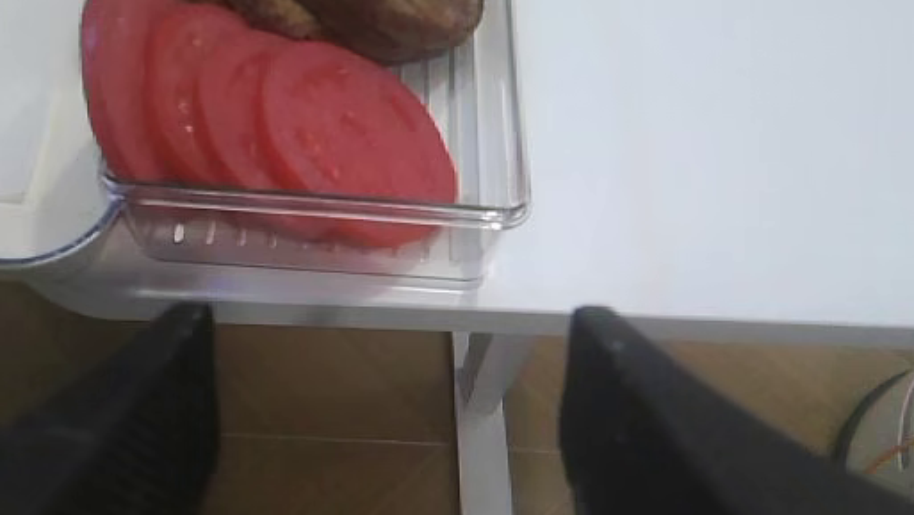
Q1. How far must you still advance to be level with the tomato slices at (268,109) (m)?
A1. about 0.164 m

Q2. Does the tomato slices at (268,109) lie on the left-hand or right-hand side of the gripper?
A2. left

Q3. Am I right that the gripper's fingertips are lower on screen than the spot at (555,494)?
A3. no

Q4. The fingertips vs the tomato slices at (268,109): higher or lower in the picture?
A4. lower

